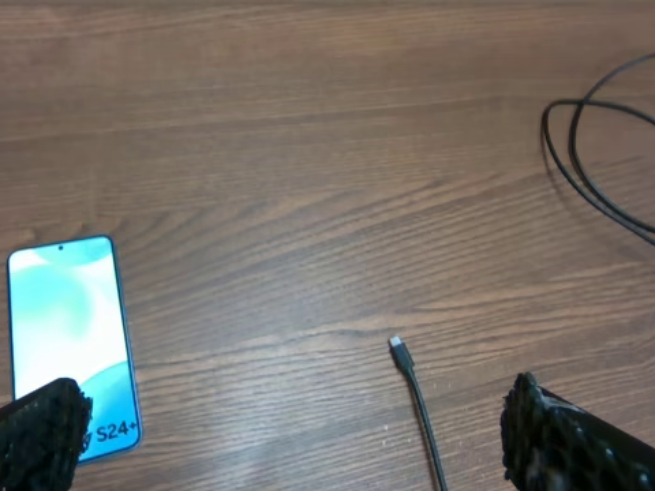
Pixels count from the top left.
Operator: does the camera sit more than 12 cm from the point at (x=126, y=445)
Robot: Yep.
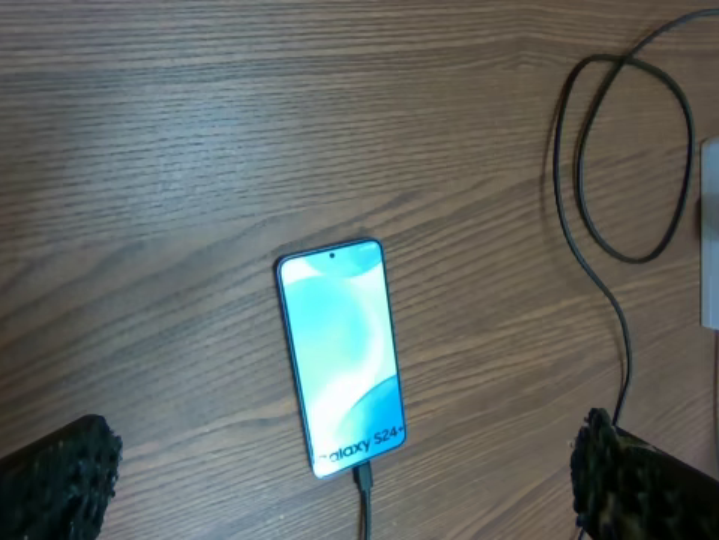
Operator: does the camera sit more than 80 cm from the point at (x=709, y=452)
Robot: Nope.
